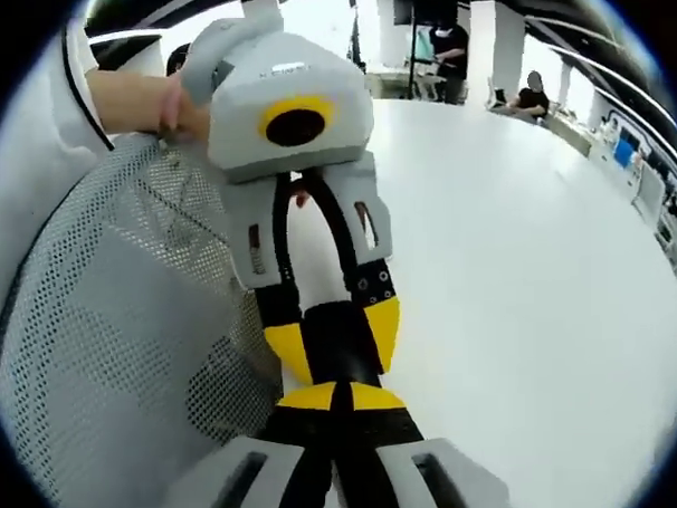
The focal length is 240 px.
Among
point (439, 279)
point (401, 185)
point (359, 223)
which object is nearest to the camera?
point (359, 223)

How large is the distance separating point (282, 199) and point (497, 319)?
181mm

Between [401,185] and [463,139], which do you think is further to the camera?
[463,139]

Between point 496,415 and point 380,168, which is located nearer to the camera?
point 496,415

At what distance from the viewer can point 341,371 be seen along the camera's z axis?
12.5 cm

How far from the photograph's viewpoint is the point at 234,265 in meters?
0.122

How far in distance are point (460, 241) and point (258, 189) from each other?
0.187 metres

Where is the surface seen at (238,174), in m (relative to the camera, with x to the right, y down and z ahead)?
(-0.049, -0.040, 0.104)

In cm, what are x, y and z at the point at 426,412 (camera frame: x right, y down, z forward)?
(5.6, 9.9, 11.6)

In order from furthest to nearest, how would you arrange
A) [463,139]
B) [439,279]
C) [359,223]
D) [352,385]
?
[463,139] > [439,279] > [359,223] > [352,385]

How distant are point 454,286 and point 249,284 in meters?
0.155

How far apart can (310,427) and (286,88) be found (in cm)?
11.2

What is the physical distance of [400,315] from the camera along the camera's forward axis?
16.5 cm

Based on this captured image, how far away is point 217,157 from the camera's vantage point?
0.084m

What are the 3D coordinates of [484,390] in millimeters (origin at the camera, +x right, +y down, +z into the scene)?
(100, 91, 118)

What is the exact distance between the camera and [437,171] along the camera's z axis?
30.1 cm

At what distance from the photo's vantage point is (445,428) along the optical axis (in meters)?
0.107

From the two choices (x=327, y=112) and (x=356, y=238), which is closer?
(x=327, y=112)

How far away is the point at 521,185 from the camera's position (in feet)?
0.920

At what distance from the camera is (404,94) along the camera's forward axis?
1.736 m

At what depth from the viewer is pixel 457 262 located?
0.193 m

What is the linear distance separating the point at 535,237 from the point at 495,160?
0.205 m

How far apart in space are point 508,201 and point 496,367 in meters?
0.230
